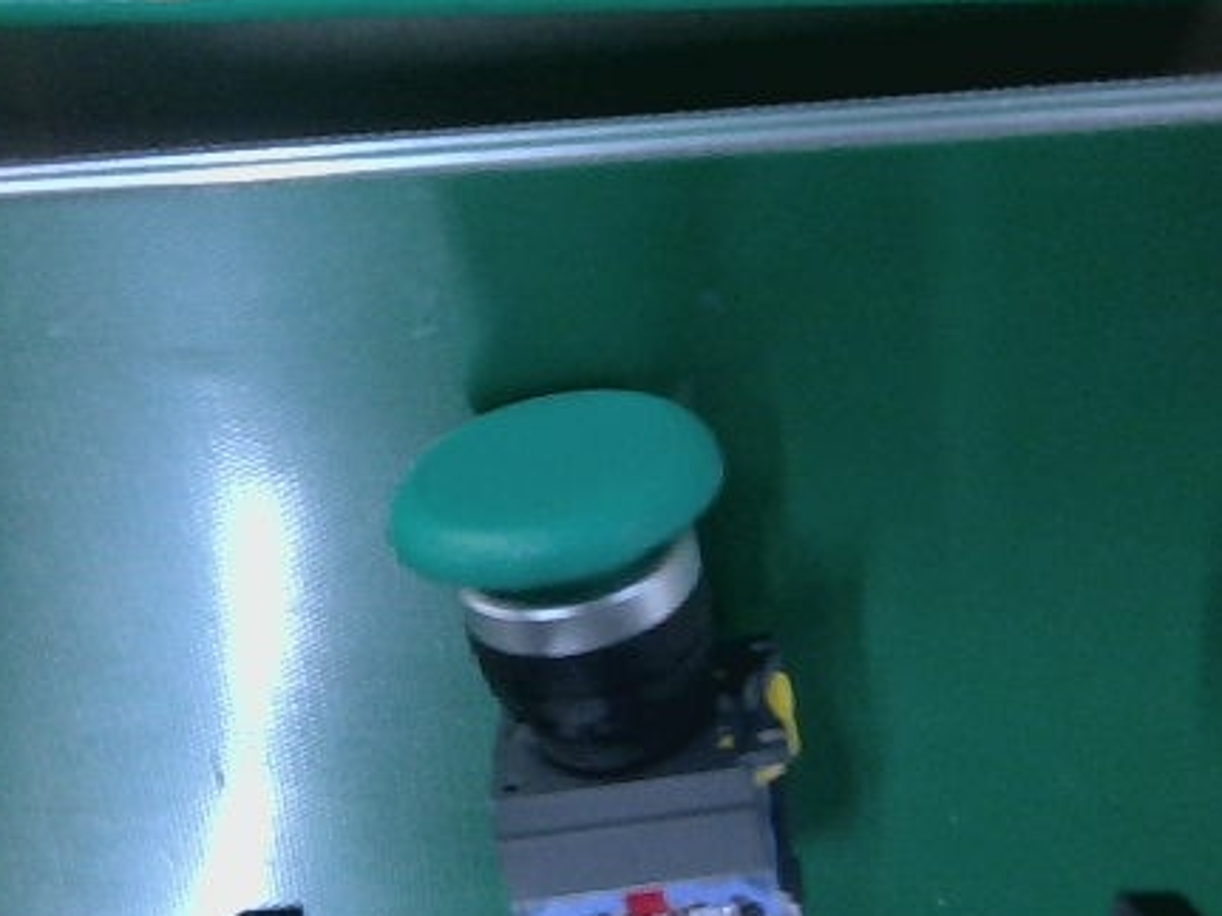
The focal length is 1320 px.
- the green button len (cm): 3.9
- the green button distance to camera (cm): 14.8
